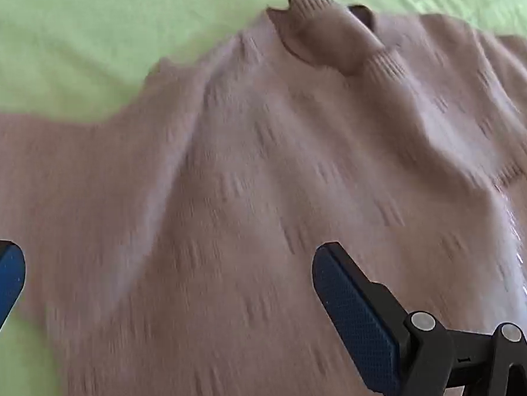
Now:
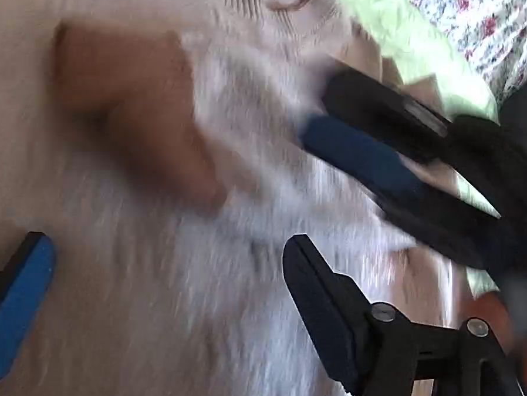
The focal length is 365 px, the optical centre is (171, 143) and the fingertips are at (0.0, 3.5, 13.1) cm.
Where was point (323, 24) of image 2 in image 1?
[405, 54]
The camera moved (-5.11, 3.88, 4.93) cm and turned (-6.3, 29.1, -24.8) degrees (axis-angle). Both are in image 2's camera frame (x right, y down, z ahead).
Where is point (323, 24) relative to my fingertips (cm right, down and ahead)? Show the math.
Same point in image 1: (405, 54)
Lens distortion: too large to triangulate
Depth by eye: about 30.5 cm
Right of the camera: about 14.2 cm
Down from the camera: about -11.0 cm
From the fingertips = (right, down, depth) - fingertips = (14.2, -11.0, 30.5) - (0.0, 3.5, 13.1) = (14.2, -14.5, 17.4) cm
Would closing now pinch that exact spot? no
